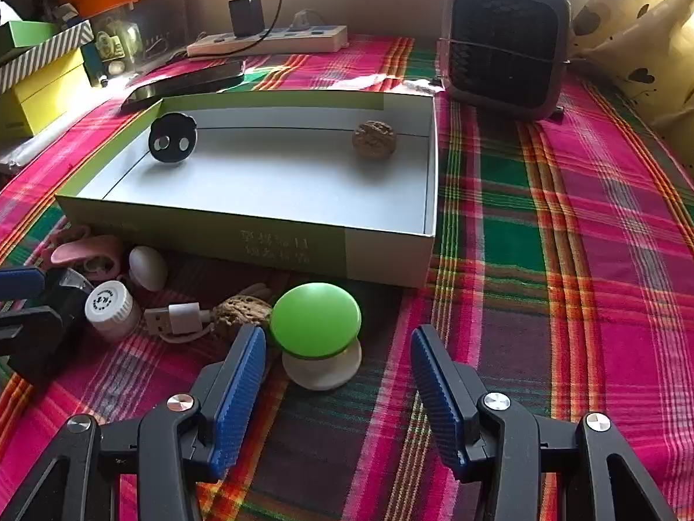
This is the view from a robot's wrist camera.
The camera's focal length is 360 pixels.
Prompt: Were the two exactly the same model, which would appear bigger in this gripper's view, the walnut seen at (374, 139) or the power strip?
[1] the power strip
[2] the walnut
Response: 2

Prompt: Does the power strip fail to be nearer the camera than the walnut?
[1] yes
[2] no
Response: 1

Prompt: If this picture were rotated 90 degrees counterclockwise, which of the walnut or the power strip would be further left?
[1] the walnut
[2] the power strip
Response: 2

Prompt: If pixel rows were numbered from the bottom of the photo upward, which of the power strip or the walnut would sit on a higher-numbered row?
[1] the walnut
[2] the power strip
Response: 2

